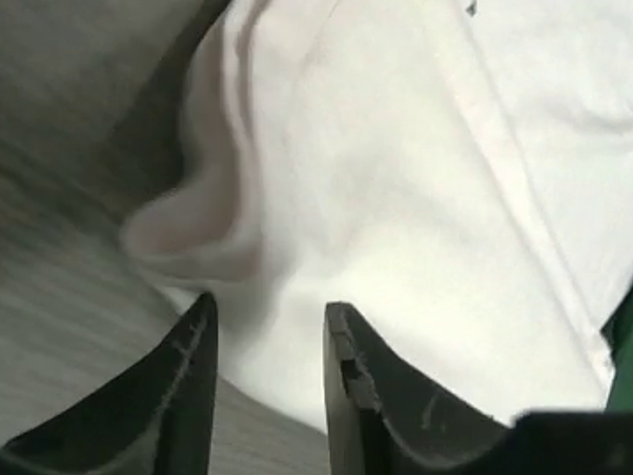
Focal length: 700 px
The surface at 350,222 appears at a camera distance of 207 mm.
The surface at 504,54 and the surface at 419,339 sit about 107 mm from each other.
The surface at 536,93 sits 272 mm from the camera.
